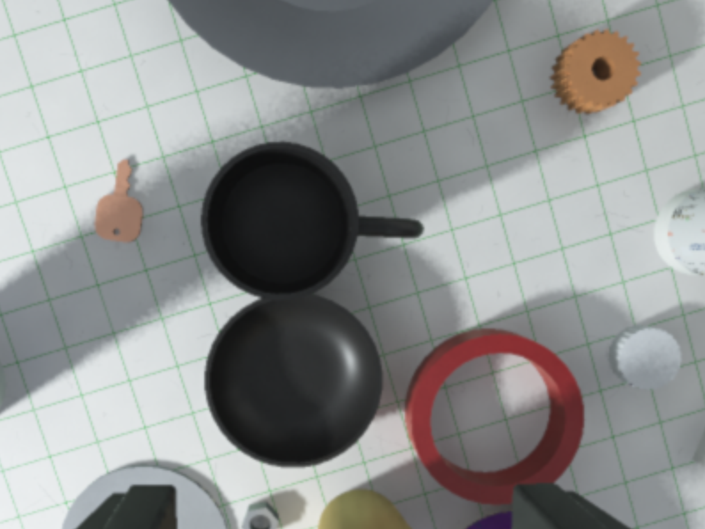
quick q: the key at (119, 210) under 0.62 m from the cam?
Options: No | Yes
Yes
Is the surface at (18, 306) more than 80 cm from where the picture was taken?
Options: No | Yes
No
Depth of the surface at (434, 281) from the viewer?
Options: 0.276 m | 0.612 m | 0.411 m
0.411 m
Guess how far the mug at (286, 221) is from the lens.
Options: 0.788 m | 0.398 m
0.398 m
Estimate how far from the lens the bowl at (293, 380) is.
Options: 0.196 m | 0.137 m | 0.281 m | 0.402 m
0.402 m
